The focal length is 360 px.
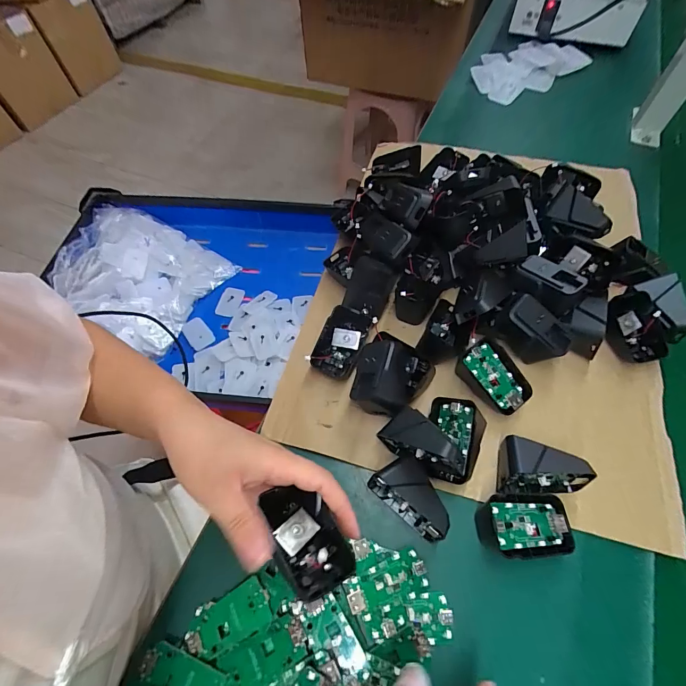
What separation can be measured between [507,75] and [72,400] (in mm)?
833

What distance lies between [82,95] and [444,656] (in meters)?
2.970

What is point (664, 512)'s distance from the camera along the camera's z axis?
0.982 feet

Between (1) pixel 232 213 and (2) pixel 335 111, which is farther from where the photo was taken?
(2) pixel 335 111

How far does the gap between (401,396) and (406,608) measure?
0.165m

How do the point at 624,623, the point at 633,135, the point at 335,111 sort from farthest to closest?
the point at 335,111 > the point at 633,135 > the point at 624,623

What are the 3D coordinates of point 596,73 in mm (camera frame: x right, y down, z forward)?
(492, -524, 699)

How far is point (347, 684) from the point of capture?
24.7cm

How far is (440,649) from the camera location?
265 millimetres

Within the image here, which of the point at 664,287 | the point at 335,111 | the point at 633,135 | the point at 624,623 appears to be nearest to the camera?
the point at 624,623

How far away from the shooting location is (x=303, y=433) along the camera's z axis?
341 mm

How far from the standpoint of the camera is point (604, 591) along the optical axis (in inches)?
10.85

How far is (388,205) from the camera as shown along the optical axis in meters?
0.428

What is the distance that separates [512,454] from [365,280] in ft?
0.693

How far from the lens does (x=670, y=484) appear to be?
0.312 meters

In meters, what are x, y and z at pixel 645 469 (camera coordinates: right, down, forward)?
(0.271, 0.113, 0.322)

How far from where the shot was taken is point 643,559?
0.937 ft

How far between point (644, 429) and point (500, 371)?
0.143m

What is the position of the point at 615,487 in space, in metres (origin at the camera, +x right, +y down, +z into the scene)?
(0.240, 0.127, 0.316)

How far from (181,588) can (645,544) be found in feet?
1.260

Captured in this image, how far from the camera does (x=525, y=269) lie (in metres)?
0.367

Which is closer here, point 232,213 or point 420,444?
point 420,444

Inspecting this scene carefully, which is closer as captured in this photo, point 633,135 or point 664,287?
point 664,287
